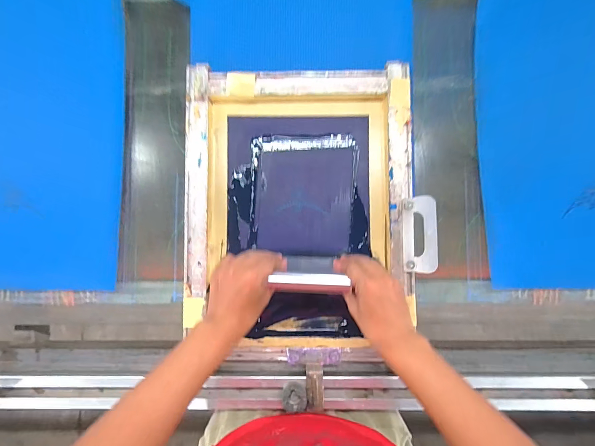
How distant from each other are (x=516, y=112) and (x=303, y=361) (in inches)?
25.16

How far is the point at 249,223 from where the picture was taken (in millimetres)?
561

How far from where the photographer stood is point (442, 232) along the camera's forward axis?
22.05 inches

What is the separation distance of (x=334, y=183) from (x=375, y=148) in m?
0.092

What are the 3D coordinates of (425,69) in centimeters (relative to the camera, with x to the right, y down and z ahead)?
(22.2, -26.6, 56.5)

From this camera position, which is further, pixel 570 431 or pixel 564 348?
pixel 570 431

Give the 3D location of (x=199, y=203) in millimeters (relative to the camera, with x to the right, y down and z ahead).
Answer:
(-161, -33, 539)

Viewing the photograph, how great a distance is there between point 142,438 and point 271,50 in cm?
59.8

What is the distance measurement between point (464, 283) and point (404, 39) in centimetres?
42.3

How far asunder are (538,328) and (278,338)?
43.0 centimetres

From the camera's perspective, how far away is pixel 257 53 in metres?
0.590

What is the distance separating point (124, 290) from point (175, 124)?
30.2 centimetres

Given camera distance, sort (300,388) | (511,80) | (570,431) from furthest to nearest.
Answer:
1. (570,431)
2. (511,80)
3. (300,388)

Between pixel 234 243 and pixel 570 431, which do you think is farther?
pixel 570 431

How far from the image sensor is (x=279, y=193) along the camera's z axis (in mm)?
564

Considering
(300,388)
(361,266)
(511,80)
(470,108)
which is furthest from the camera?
(511,80)

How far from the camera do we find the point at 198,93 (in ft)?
1.789

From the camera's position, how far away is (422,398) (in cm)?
37.2

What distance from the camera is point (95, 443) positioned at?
300 millimetres

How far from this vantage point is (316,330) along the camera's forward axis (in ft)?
1.799

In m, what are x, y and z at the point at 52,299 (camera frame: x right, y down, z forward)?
(-0.426, 0.134, 0.567)

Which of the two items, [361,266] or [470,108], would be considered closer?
[361,266]

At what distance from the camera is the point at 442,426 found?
353 mm
